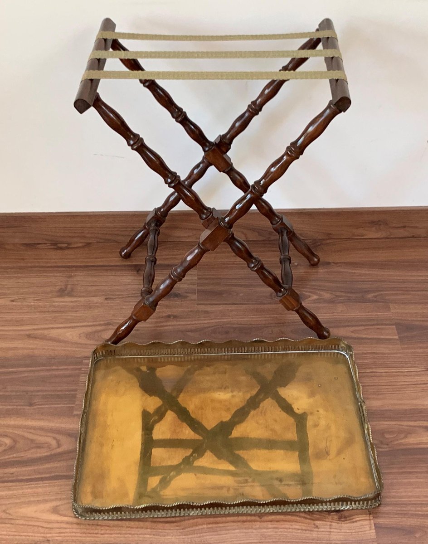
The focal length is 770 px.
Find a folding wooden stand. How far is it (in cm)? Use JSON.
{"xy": [216, 158], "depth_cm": 137.4}
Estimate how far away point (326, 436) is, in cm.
146.6
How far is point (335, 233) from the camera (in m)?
1.837
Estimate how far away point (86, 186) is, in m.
1.756
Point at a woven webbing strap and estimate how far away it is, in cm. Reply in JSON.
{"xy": [214, 74], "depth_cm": 126.0}
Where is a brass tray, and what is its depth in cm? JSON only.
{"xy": [224, 429], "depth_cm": 148.2}
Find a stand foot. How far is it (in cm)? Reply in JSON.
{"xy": [313, 323], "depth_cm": 157.8}
